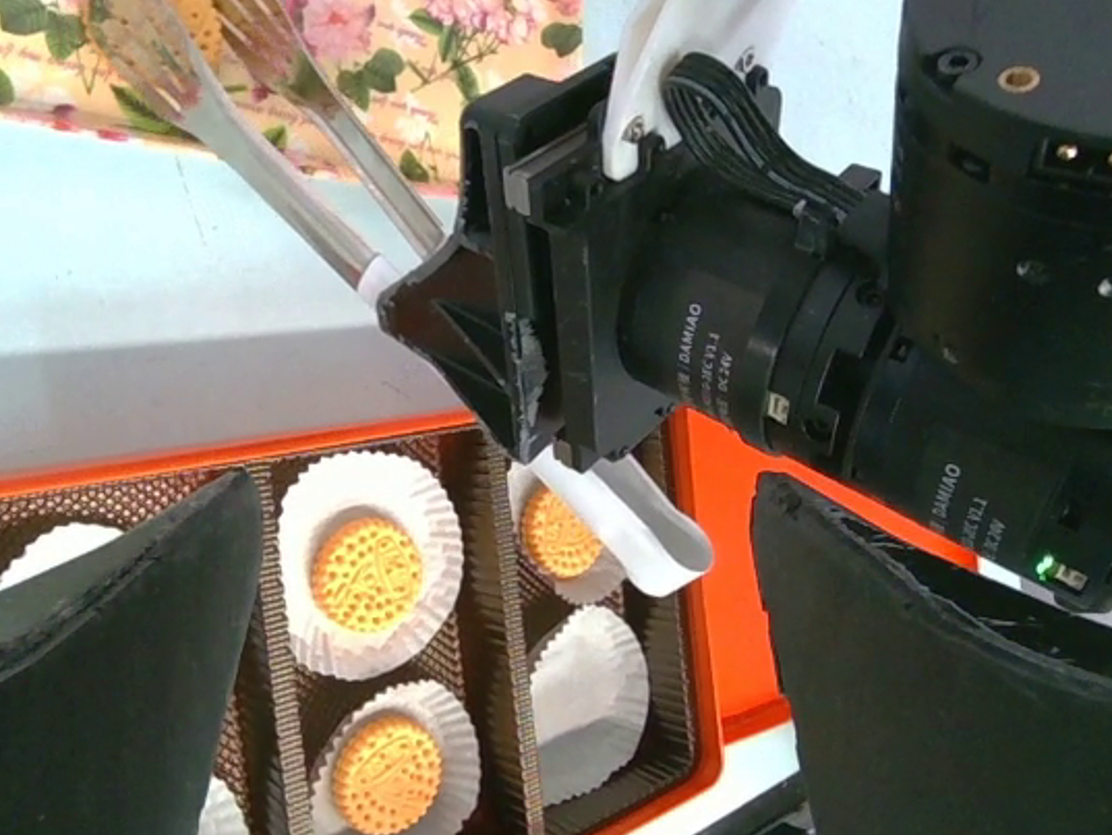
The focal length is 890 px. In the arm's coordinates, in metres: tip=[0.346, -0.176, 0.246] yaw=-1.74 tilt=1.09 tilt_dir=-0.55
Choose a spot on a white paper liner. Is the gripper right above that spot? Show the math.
White paper liner: pixel (359, 483)
Going straight down, the gripper lands at: (146, 473)
Offset right in the picture ≈ 0.082 m
Offset up in the picture ≈ -0.005 m
Picture right, in the arm's axes = (cos(yaw), sin(yaw)) = (cos(-1.74), sin(-1.74)) = (-0.168, -0.986)
Picture up, in the arm's axes = (-sin(yaw), cos(yaw)) = (0.986, -0.168)
Move = offset right × picture right + offset up × picture up = 0.082 × (-0.168, -0.986) + (-0.005) × (0.986, -0.168) = (-0.019, -0.080) m
Goal = tip + move = (0.346, -0.176) + (-0.019, -0.080) = (0.327, -0.256) m
Distance to move = √((-0.019)² + (-0.080)²) = 0.082 m
Lined up (within 0.02 m)? 0.082 ≥ 0.02, so no
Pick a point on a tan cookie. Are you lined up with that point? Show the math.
Tan cookie: pixel (390, 759)
Going straight down, the gripper lands at: (146, 473)
Offset right in the picture ≈ 0.100 m
Offset up in the picture ≈ -0.122 m
Picture right, in the arm's axes = (cos(yaw), sin(yaw)) = (cos(-1.74), sin(-1.74)) = (-0.168, -0.986)
Picture up, in the arm's axes = (-sin(yaw), cos(yaw)) = (0.986, -0.168)
Move = offset right × picture right + offset up × picture up = 0.100 × (-0.168, -0.986) + (-0.122) × (0.986, -0.168) = (-0.137, -0.078) m
Goal = tip + move = (0.346, -0.176) + (-0.137, -0.078) = (0.209, -0.254) m
Distance to move = √((-0.137)² + (-0.078)²) = 0.158 m
Lined up (within 0.02 m)? 0.158 ≥ 0.02, so no
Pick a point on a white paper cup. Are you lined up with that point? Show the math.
White paper cup: pixel (591, 670)
Going straight down, the gripper lands at: (146, 473)
Offset right in the picture ≈ 0.216 m
Offset up in the picture ≈ -0.102 m
Picture right, in the arm's axes = (cos(yaw), sin(yaw)) = (cos(-1.74), sin(-1.74)) = (-0.168, -0.986)
Picture up, in the arm's axes = (-sin(yaw), cos(yaw)) = (0.986, -0.168)
Move = offset right × picture right + offset up × picture up = 0.216 × (-0.168, -0.986) + (-0.102) × (0.986, -0.168) = (-0.137, -0.196) m
Goal = tip + move = (0.346, -0.176) + (-0.137, -0.196) = (0.209, -0.372) m
Distance to move = √((-0.137)² + (-0.196)²) = 0.239 m
Lined up (within 0.02 m)? 0.239 ≥ 0.02, so no
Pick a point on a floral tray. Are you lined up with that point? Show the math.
Floral tray: pixel (427, 19)
Going straight down, the gripper lands at: (146, 473)
Offset right in the picture ≈ 0.116 m
Offset up in the picture ≈ 0.211 m
Picture right, in the arm's axes = (cos(yaw), sin(yaw)) = (cos(-1.74), sin(-1.74)) = (-0.168, -0.986)
Picture up, in the arm's axes = (-sin(yaw), cos(yaw)) = (0.986, -0.168)
Move = offset right × picture right + offset up × picture up = 0.116 × (-0.168, -0.986) + 0.211 × (0.986, -0.168) = (0.189, -0.150) m
Goal = tip + move = (0.346, -0.176) + (0.189, -0.150) = (0.535, -0.326) m
Distance to move = √(0.189² + (-0.150)²) = 0.241 m
Lined up (within 0.02 m)? 0.241 ≥ 0.02, so no
